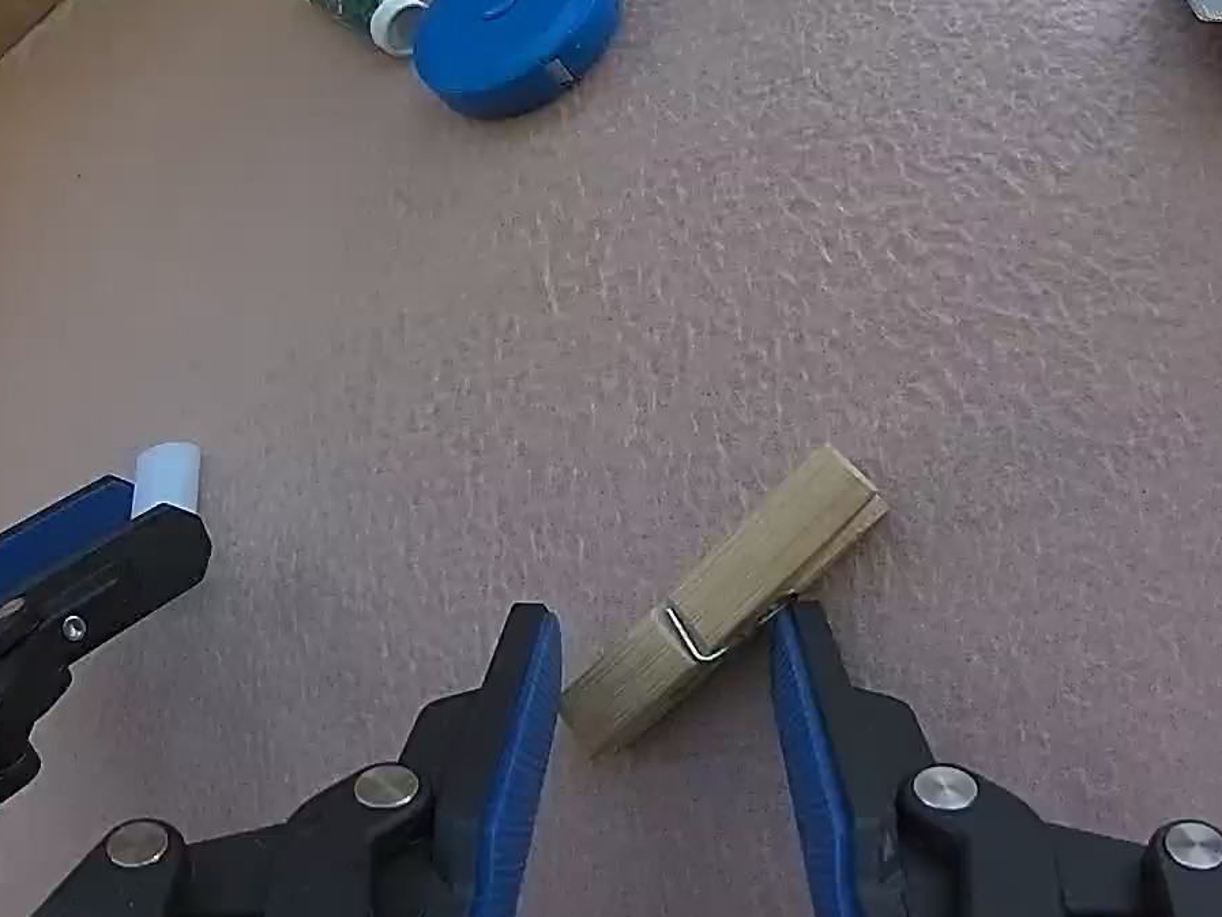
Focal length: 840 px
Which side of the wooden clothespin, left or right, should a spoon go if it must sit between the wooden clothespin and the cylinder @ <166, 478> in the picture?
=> left
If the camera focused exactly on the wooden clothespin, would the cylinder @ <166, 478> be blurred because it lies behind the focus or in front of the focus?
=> behind the focus
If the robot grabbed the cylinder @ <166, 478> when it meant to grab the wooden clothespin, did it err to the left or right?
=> left
